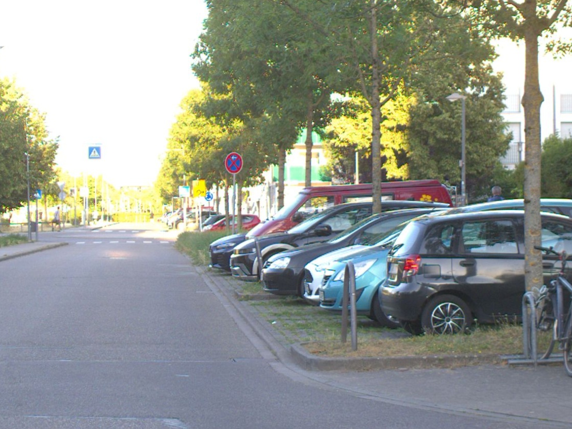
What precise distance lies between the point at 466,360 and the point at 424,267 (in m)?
3.13

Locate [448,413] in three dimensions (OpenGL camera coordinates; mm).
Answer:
(1313, -1600, -14345)

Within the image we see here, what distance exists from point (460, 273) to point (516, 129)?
197 feet

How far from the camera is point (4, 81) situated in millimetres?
77756

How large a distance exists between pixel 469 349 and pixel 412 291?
2663mm

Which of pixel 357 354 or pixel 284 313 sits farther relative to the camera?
pixel 284 313

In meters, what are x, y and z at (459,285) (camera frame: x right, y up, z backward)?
(1.97, -0.80, -20.27)

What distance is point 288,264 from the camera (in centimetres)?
2823

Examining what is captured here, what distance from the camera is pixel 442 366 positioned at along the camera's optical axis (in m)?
17.3

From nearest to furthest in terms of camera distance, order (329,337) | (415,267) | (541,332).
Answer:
(541,332) < (415,267) < (329,337)

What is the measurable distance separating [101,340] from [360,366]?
5.25 meters

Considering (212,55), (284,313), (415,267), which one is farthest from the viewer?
(212,55)

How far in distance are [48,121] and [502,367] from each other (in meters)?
61.6

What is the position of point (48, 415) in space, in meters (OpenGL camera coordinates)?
(-1.83, -1.54, -13.57)

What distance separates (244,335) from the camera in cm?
2296

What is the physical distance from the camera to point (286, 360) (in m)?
19.2

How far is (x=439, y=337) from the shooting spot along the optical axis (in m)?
18.8

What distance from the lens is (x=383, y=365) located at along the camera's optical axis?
17350 millimetres

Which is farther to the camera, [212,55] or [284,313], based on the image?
[212,55]

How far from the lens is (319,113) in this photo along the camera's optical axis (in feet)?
142

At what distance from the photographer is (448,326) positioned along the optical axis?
20.2 meters

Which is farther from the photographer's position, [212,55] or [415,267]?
[212,55]

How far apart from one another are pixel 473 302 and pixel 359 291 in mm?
2654
